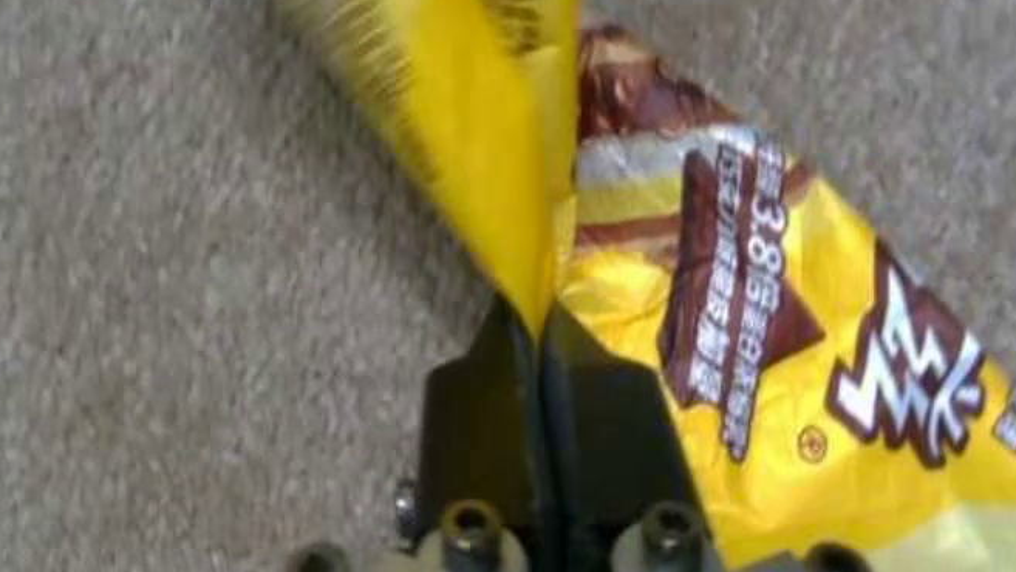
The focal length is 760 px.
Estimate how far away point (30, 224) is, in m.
0.137
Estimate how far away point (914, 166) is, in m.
0.140
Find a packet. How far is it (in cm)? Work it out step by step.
Position in the image: (741, 303)
Opposite edges: (522, 318), (764, 135)
Size in the image = sqrt((764 - 522)^2 + (318 - 135)^2) = 303 px
Actual size ≈ 4.8 cm
Distance = focal length * actual size / size in the image = 760 * 4.8 / 303 = 12.0 cm
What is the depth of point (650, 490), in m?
0.103
